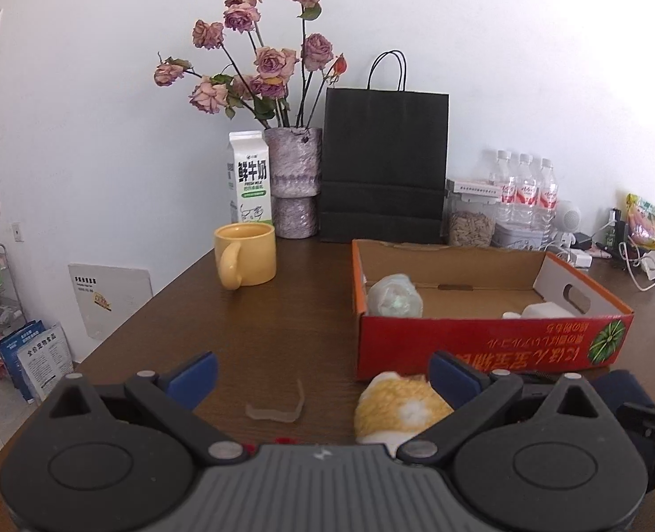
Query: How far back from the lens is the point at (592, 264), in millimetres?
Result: approx. 620 millimetres
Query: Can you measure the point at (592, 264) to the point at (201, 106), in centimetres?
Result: approx. 92.2 centimetres
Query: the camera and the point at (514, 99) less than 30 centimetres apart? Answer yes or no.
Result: no
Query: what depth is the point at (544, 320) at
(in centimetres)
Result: approx. 25.4 centimetres
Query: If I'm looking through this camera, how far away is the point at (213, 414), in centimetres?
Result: approx. 25.0 centimetres
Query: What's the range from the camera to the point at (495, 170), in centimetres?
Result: approx. 69.5 centimetres
